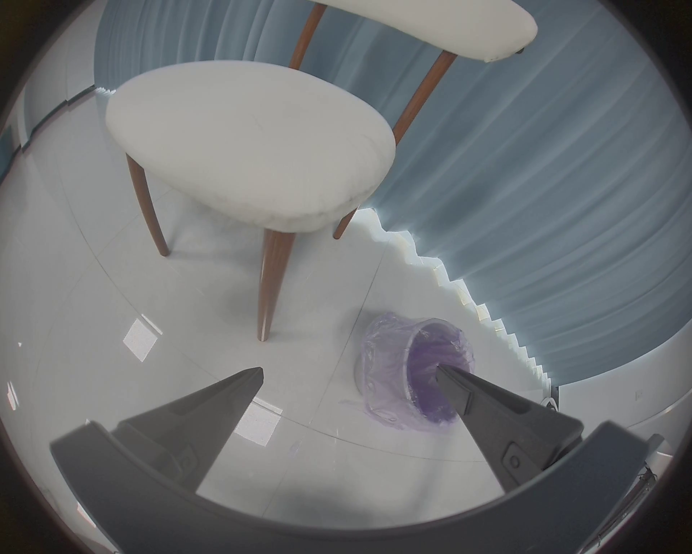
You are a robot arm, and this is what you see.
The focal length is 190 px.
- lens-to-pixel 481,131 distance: 0.35 m.
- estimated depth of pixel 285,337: 0.47 m.
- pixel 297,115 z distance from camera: 0.14 m.
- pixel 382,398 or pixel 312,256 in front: Pixel 382,398.
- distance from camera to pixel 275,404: 0.38 m.
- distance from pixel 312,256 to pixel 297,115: 0.48 m.
